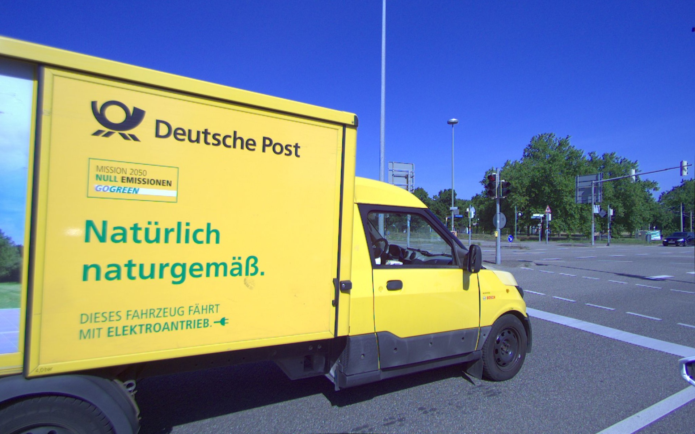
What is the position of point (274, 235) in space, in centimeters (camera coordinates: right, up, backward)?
(-47, -9, -223)

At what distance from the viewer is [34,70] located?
5.35 ft

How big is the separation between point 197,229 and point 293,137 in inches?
31.2

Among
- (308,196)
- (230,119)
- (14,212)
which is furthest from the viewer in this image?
(308,196)

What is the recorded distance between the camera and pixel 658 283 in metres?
9.04

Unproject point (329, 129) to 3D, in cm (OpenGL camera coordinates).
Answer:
(-14, 58, -238)

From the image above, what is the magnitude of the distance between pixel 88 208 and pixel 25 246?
0.29 metres

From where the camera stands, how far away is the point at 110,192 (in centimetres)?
181

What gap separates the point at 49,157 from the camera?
1.69 meters

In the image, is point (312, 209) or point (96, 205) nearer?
point (96, 205)

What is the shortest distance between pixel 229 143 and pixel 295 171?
1.42ft

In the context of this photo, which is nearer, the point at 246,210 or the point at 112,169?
the point at 112,169

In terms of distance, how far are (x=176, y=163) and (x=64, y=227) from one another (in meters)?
0.59

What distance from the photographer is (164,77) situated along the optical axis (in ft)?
6.19

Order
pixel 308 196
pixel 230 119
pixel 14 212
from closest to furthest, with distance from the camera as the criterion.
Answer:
pixel 14 212 < pixel 230 119 < pixel 308 196

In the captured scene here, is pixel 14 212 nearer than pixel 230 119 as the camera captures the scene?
Yes

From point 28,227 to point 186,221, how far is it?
66 centimetres

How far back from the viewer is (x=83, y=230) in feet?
5.71

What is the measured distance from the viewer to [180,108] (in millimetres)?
1954

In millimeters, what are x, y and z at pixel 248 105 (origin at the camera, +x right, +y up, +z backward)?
(-607, 652, -2117)

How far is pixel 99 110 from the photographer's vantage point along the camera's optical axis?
176 cm

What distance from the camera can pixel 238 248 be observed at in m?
2.11

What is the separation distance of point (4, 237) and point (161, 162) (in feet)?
2.41
